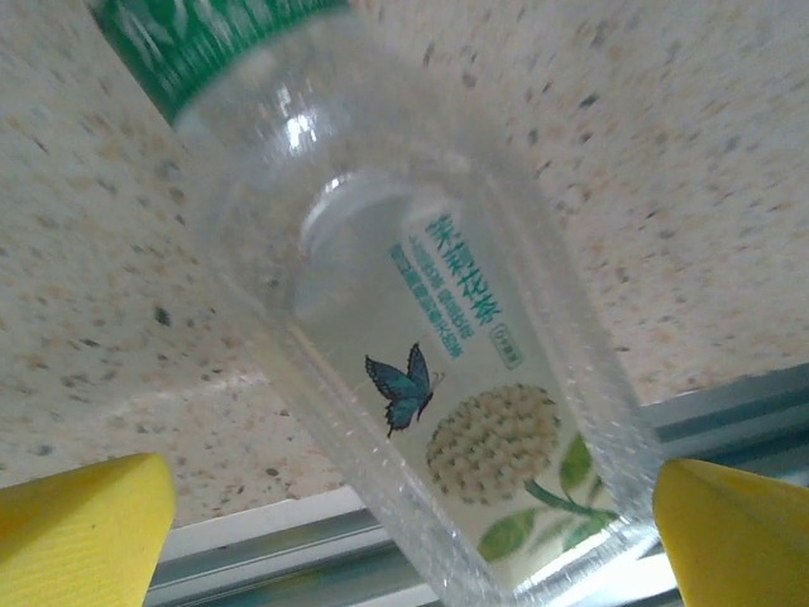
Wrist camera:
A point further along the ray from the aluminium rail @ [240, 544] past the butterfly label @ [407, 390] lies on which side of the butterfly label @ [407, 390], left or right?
right
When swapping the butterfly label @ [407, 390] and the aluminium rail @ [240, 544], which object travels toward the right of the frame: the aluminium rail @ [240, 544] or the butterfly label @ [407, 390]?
the aluminium rail
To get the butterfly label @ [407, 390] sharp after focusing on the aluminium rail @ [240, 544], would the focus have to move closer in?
yes
